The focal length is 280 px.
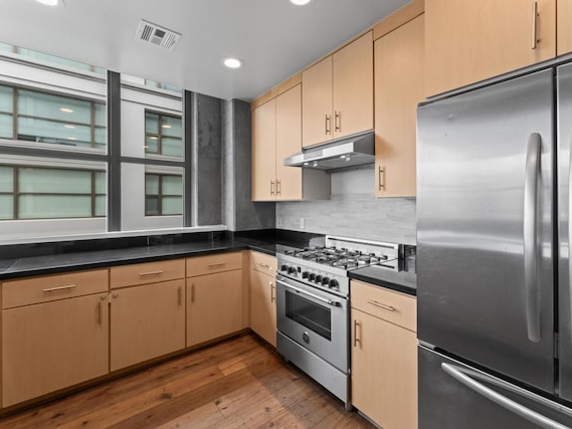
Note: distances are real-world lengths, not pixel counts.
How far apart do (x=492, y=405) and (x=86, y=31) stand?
3.05 m

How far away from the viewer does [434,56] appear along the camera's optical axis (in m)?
1.24

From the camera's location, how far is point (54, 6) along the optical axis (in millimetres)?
1752

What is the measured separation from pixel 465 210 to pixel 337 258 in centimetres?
112

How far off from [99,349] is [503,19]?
296 centimetres

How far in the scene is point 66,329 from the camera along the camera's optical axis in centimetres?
200

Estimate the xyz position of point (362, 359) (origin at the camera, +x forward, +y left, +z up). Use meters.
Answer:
(1.69, -0.46, -0.87)

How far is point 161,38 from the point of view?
2.06 metres

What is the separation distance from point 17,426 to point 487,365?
2.59 metres

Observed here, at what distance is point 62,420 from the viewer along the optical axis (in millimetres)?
1820

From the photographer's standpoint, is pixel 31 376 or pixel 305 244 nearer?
pixel 31 376

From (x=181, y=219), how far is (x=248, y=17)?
2.26 m

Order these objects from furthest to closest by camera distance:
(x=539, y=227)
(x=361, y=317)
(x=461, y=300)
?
(x=361, y=317) → (x=461, y=300) → (x=539, y=227)

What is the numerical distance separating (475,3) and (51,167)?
130 inches

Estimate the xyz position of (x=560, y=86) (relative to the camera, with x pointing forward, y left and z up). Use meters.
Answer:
(0.88, -0.88, 0.41)

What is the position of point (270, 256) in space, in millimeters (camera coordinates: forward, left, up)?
(2530, 129, -375)

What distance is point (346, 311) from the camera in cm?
175

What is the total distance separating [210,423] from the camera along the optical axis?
1.76m

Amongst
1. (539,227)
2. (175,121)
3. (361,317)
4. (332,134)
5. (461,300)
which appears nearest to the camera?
(539,227)

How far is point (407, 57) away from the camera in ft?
5.56

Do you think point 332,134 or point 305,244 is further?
point 305,244

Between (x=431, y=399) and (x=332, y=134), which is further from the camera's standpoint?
(x=332, y=134)

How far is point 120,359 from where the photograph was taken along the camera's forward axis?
2204mm
